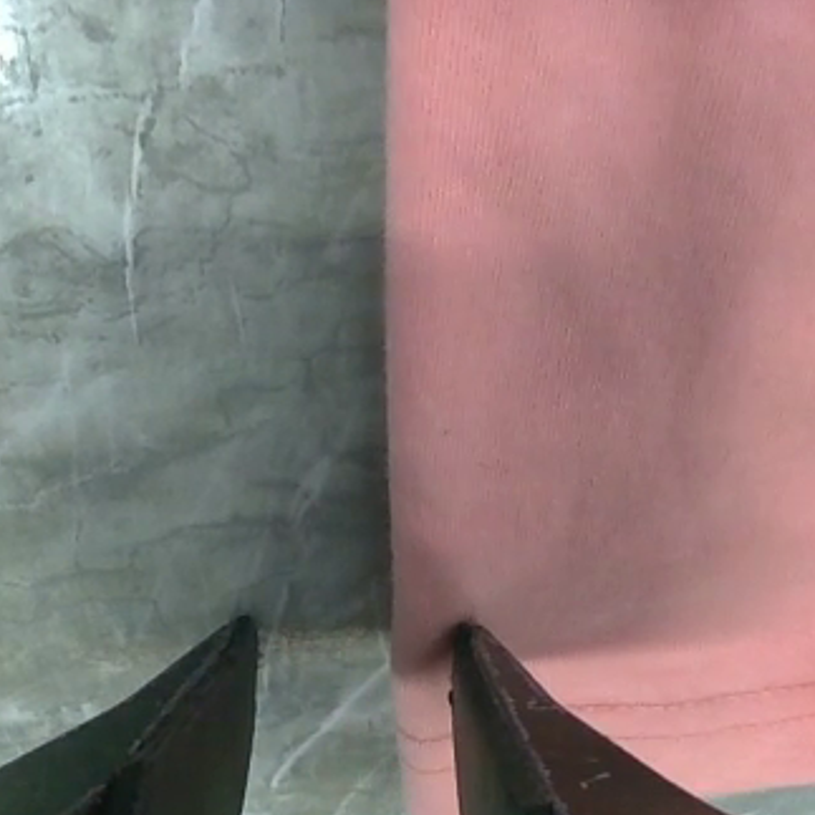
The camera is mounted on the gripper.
**Question:** how far forward along the gripper's axis is the fabric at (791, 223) relative to the finger tips
(Unit: millimetres) Tell me briefly.
**Answer:** Roughly 17 mm.

**Question:** Determine the left-right offset of the fabric from the fingertips. (Unit: millimetres) Tell me briefly.
**Answer:** I'd say 52 mm right.

